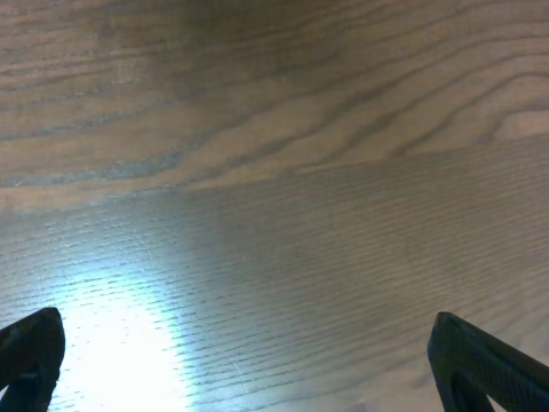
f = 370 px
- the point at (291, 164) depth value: 9.6in.
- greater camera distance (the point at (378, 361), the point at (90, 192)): The point at (378, 361).
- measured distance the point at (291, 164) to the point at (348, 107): 2.1in.
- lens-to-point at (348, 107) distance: 9.7in.
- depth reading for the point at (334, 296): 10.4in.
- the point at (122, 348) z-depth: 9.3in.
